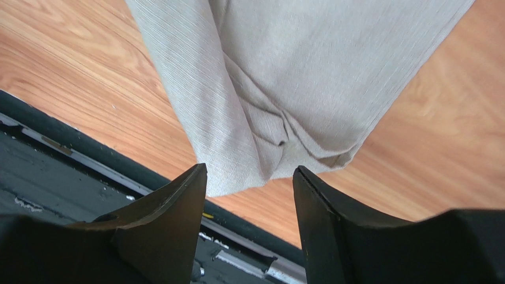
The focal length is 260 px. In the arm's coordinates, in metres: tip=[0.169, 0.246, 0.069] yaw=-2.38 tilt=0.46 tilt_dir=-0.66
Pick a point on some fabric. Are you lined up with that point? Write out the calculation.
Fabric: pixel (286, 72)
Where the gripper would land: (253, 140)
Gap right in the picture ≈ 0.023 m
Gap up in the picture ≈ 0.047 m
Picture right, in the arm's axes = (cos(yaw), sin(yaw)) = (cos(-2.38), sin(-2.38)) = (-0.724, -0.690)
Picture up, in the arm's axes = (-sin(yaw), cos(yaw)) = (0.690, -0.724)
Move = gap right × picture right + gap up × picture up = 0.023 × (-0.724, -0.690) + 0.047 × (0.690, -0.724) = (0.016, -0.050) m
Target = tip + move = (0.169, 0.246) + (0.016, -0.050) = (0.185, 0.196) m
Length of the move = √(0.016² + (-0.050)²) = 0.052 m
Lined up (within 0.02 m)? 0.052 ≥ 0.02, so no
